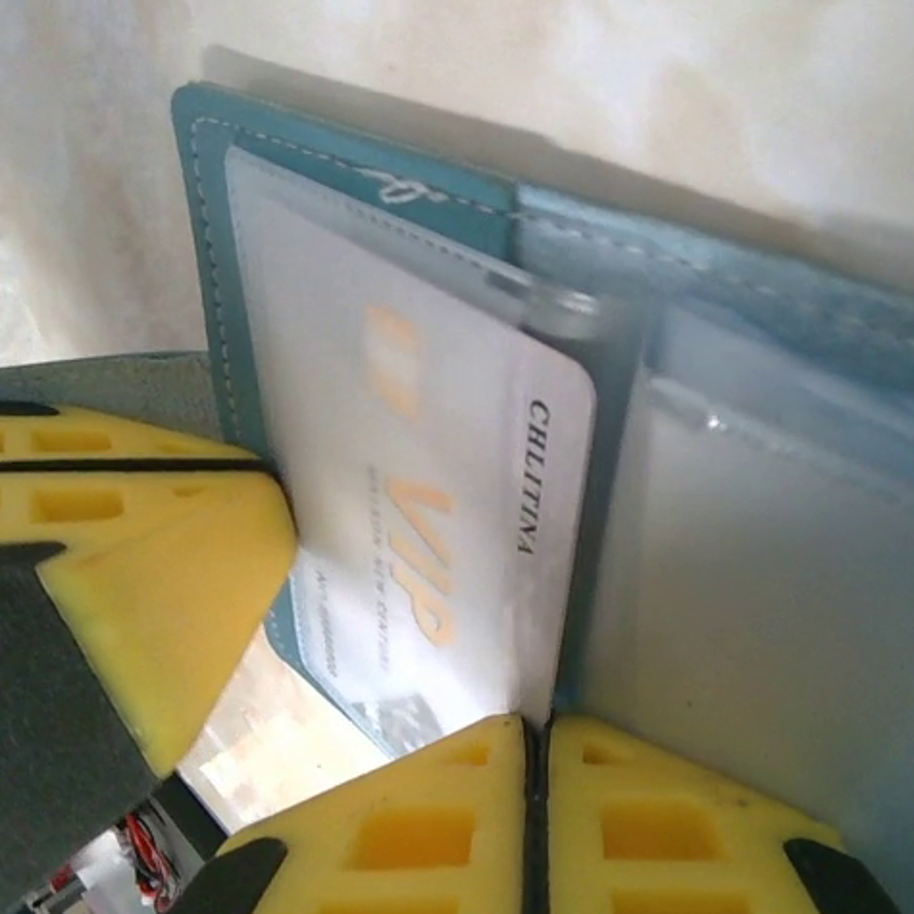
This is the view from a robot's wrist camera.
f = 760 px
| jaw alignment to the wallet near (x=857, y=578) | 2 centimeters to the right; 4 centimeters up |
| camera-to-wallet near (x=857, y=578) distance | 6 centimeters |
